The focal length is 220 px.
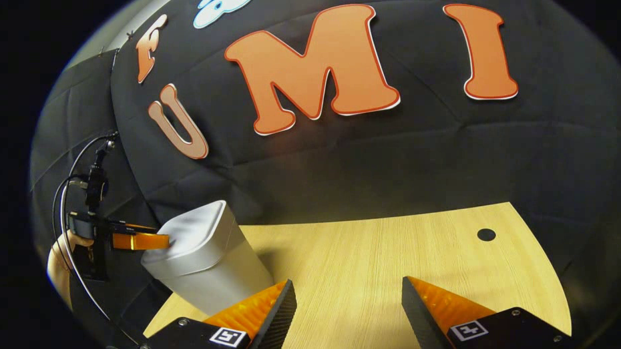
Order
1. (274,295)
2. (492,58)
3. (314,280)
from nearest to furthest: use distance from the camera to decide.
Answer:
(274,295), (492,58), (314,280)

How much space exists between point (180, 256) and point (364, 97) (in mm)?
506

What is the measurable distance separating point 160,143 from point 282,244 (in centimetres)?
64.0

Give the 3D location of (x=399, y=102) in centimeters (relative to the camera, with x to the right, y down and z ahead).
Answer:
(18.8, -18.3, 41.8)

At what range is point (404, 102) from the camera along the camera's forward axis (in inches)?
16.33

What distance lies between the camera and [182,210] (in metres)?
0.851

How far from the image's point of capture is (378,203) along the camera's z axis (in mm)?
594

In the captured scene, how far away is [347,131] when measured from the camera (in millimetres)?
494

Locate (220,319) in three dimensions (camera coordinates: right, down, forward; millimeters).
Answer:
(-53, 85, 83)

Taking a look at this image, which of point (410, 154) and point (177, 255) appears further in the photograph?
point (410, 154)

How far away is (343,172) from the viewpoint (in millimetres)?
564

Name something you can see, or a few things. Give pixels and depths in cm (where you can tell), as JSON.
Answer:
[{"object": "wooden table", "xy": [379, 259], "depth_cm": 49.8}, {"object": "cable", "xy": [63, 219]}]

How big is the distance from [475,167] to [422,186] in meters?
0.162

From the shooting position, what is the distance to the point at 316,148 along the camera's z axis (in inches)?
21.38

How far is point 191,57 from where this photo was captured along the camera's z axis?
1.551 feet

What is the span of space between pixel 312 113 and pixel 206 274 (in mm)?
445

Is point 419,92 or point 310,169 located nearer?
point 419,92

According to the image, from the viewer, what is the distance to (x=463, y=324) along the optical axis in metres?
0.051
